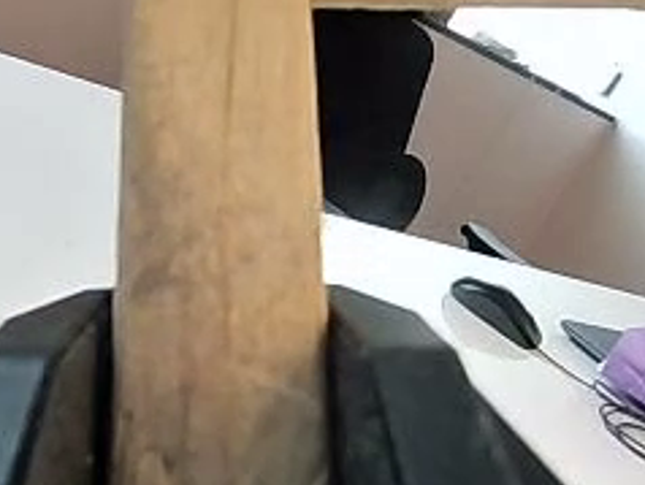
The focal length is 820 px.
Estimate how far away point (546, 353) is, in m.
0.805
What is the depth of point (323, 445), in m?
0.084
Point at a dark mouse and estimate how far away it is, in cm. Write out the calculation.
Location: (491, 302)
Endpoints: (462, 280), (539, 340)
Size in the image = sqrt((539 - 462)**2 + (340 - 280)**2) = 98 px
True size ~ 9.4 cm
Distance = focal length * true size / size in the image = 820 * 9.4 / 98 = 78.7 cm
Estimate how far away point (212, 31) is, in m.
0.101
